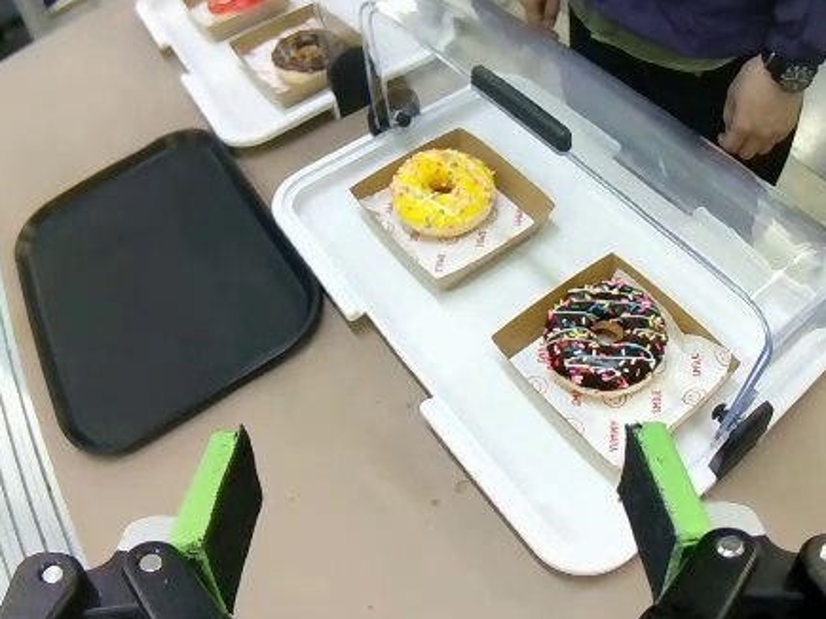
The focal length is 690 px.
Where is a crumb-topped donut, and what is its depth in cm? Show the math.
Location: (606, 329)
Edges: (544, 337), (665, 337)
Span in the image = 665 - 544 = 121 px
Real span ≈ 9.0 cm
Depth = focal length × real span / span in the image = 690 × 9.0 / 121 = 51.3 cm
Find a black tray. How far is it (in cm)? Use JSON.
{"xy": [168, 287], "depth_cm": 59.5}
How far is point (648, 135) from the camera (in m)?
0.455
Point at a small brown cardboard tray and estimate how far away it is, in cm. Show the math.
Location: (441, 262)
Edges: (392, 244), (511, 165)
Span in the image = √((511 - 392)² + (244 - 165)²) = 143 px
Real span ≈ 13.0 cm
Depth = focal length × real span / span in the image = 690 × 13.0 / 143 = 62.7 cm
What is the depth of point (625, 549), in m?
0.405
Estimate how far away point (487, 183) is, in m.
0.611
